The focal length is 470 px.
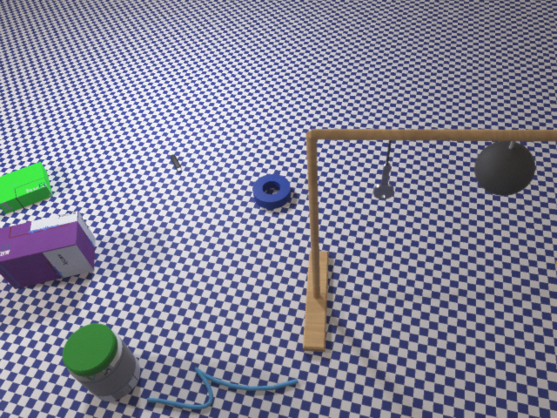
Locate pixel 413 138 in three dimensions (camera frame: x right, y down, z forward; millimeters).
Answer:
(124, -65, 426)

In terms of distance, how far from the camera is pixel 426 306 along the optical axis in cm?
66.3

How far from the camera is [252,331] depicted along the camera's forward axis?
25.96 inches

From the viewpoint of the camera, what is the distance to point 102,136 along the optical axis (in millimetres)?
968

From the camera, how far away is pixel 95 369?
540 mm

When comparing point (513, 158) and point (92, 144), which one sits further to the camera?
point (92, 144)

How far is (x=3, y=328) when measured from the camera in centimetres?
69.4

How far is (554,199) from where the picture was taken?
767 mm

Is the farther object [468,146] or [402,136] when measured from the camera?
[468,146]

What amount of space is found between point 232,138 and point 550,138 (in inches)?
24.49

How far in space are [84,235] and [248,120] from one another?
1.314 ft

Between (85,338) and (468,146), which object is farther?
(468,146)

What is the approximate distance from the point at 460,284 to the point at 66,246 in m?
0.585

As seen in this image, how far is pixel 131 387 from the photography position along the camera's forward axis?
61.0cm

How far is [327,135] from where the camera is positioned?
17.13 inches

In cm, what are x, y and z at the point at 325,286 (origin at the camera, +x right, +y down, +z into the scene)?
(7.0, 11.4, 68.3)

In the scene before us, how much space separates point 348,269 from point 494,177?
12.58 inches
